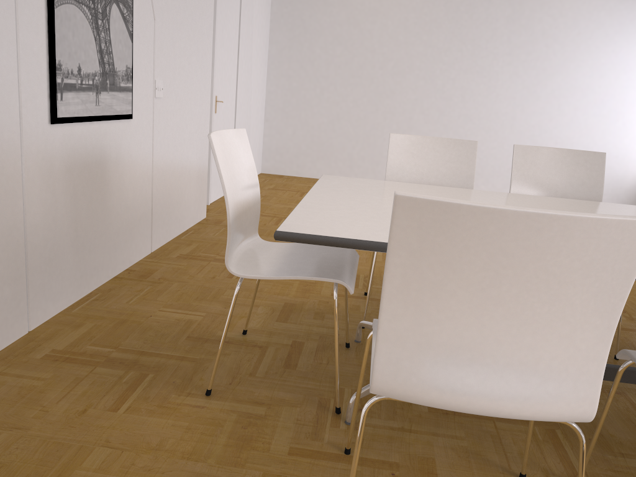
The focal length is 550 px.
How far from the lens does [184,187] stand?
13.5 ft

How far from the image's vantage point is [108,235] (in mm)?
2997

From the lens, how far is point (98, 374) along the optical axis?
2082mm

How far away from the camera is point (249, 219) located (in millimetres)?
2248

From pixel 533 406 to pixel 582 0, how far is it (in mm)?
6938

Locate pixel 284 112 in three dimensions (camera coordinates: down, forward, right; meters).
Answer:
(-1.54, 7.39, -0.45)

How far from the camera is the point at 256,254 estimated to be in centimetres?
217

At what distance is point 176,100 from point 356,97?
3864mm

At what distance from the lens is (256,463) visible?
1.66 metres

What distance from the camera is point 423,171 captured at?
9.80ft

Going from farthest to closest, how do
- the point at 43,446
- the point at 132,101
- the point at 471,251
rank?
1. the point at 132,101
2. the point at 43,446
3. the point at 471,251

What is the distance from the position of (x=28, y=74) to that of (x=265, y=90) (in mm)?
5310

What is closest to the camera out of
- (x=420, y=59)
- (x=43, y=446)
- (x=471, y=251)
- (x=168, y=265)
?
(x=471, y=251)

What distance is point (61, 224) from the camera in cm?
253

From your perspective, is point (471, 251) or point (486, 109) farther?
point (486, 109)

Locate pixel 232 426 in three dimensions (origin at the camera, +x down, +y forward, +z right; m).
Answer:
(0.66, 1.83, -0.28)

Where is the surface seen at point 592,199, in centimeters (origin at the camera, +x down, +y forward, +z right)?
(-15, 288, 144)

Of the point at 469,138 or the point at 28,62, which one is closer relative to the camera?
the point at 28,62

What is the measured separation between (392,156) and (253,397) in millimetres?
1540

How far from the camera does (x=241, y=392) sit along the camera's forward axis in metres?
2.04

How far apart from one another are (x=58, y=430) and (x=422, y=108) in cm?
625

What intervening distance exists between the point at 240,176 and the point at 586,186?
6.14 ft

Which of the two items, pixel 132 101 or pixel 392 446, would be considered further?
pixel 132 101
